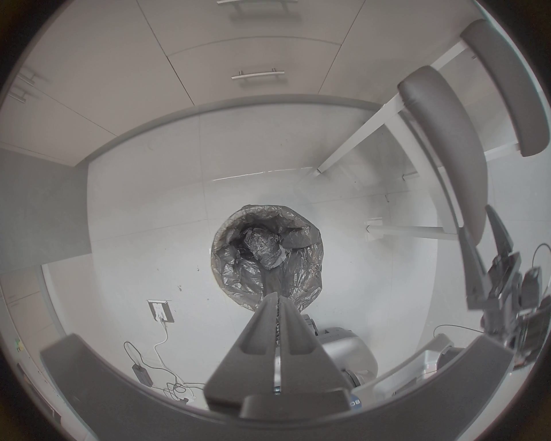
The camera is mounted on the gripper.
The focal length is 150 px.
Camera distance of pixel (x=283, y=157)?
552 millimeters
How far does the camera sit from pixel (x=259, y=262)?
429 millimeters
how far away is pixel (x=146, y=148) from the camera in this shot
495 millimeters
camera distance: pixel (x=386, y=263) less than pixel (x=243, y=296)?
No
